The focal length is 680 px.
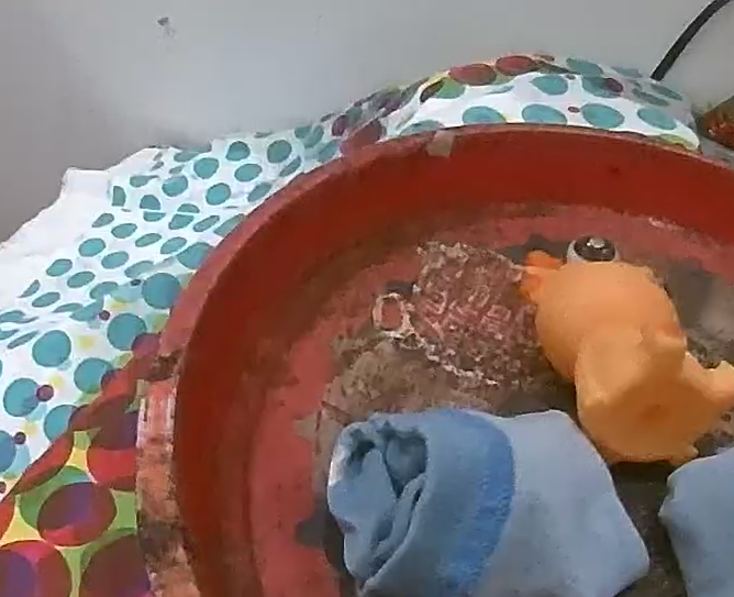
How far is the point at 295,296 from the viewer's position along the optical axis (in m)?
0.251

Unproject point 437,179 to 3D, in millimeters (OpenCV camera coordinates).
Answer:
(31, -52, 291)

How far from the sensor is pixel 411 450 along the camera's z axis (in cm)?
15.1

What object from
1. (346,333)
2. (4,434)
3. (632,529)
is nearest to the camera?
(632,529)

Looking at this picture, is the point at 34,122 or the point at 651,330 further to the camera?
the point at 34,122

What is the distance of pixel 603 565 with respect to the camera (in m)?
0.155

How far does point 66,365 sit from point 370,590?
11.26 inches

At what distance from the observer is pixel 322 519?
0.183m

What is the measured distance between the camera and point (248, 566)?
0.169 meters

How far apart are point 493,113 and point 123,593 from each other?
0.967 ft

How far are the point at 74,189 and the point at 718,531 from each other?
0.621 metres

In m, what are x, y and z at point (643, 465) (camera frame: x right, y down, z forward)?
(0.089, 0.049, 0.199)

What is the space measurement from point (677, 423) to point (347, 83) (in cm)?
45.1

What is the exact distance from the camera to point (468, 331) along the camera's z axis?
247mm

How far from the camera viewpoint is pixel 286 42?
565 mm

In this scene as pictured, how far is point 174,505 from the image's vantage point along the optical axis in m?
0.141

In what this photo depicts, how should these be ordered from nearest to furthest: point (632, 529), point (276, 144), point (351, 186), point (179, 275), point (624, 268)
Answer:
point (632, 529)
point (624, 268)
point (351, 186)
point (179, 275)
point (276, 144)

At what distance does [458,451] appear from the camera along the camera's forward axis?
139 mm

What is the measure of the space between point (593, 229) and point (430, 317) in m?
0.106

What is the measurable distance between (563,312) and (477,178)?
0.113m

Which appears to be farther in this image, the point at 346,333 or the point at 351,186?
the point at 351,186

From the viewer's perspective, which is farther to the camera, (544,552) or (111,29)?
(111,29)

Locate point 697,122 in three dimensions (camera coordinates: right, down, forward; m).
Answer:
(0.219, -0.126, 0.406)
